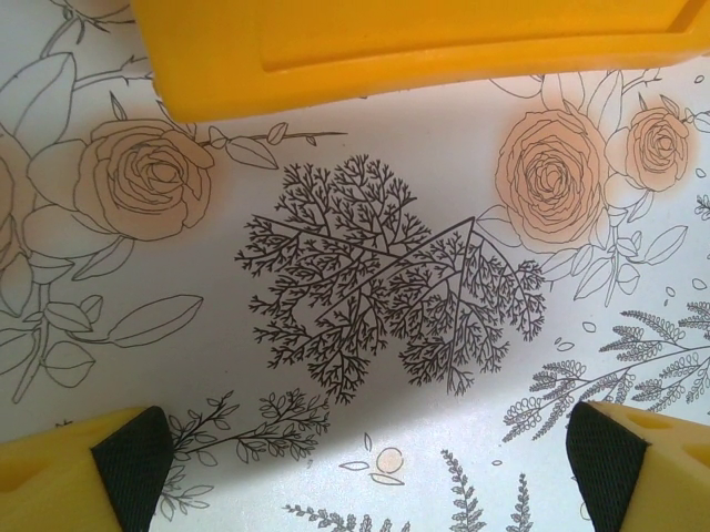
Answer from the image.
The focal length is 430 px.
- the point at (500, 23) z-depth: 3 in
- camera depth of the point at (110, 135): 4 in
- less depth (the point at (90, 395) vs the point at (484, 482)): the point at (90, 395)
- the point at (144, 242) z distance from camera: 4 in
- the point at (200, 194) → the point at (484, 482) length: 4 in
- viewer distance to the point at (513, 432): 5 in
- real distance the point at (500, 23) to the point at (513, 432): 4 in
